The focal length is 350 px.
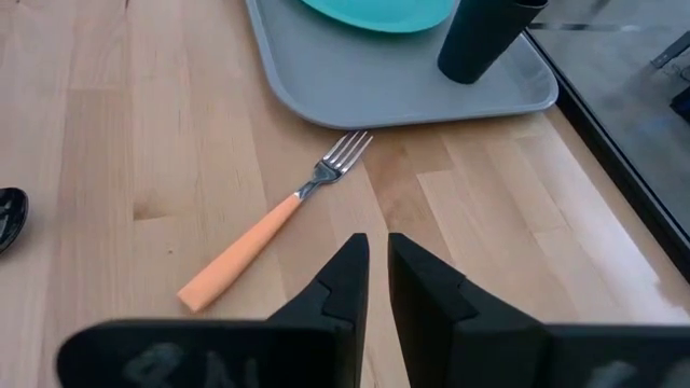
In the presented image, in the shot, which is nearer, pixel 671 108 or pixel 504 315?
pixel 504 315

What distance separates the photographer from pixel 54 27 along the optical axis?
318 mm

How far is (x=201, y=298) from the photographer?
8.62 inches

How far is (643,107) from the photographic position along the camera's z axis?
202.5cm

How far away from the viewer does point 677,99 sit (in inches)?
86.35

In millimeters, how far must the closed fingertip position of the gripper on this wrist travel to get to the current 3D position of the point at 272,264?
162

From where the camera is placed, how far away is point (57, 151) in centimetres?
25.8

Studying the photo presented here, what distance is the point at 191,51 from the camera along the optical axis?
0.345 metres

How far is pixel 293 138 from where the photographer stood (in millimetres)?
320

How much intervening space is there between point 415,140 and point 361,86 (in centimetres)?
8.4

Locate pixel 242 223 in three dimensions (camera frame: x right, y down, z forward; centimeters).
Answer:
(-7.7, 2.2, 26.5)

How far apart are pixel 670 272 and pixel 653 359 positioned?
43.8 centimetres

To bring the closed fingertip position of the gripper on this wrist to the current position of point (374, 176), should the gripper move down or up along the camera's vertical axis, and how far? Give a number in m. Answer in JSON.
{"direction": "up", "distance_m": 0.035}

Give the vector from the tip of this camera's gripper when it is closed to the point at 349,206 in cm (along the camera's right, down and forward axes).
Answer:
(-0.6, -0.8, 18.8)

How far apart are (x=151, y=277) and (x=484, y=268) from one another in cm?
25.7

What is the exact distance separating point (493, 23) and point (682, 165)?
2.178m

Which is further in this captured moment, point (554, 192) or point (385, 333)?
point (554, 192)

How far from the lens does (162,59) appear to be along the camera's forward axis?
0.329m

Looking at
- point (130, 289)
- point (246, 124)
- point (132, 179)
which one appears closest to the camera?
point (130, 289)

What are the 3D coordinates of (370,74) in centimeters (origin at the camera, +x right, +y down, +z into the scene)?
(2.9, -13.4, 39.3)

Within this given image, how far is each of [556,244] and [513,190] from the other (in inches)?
2.54

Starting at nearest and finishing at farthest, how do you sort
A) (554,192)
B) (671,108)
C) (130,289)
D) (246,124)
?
(130,289), (246,124), (554,192), (671,108)

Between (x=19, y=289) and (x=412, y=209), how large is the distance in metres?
0.279

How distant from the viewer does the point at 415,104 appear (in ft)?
1.258

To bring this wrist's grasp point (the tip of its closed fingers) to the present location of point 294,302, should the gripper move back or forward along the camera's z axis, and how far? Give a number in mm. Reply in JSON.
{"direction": "back", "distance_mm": 43}

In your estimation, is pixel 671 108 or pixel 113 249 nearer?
pixel 113 249

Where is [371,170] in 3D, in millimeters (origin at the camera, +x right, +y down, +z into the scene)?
(25, -22, 323)
